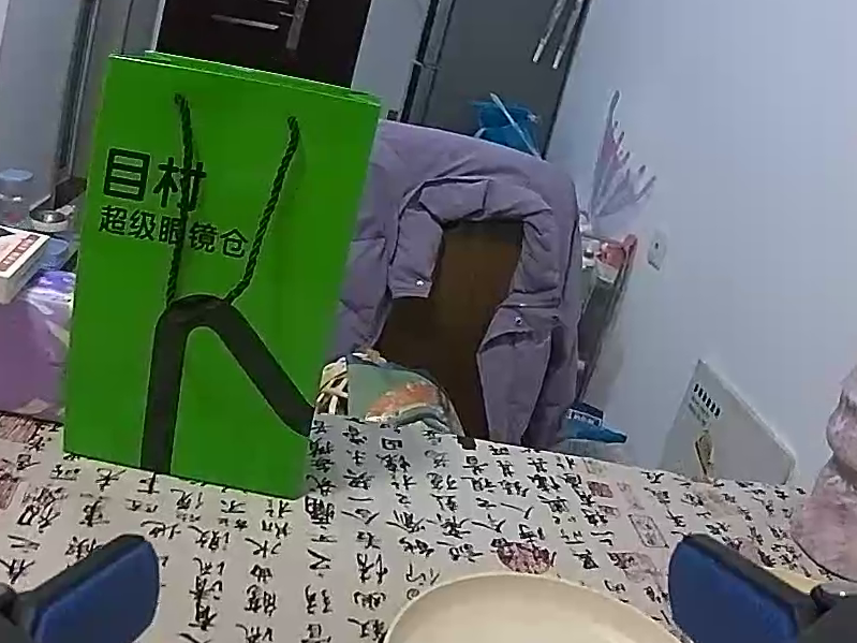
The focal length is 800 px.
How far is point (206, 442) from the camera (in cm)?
53.3
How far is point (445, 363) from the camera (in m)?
1.238
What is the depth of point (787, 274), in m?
1.415
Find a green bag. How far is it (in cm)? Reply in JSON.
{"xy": [225, 174], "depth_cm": 47.2}
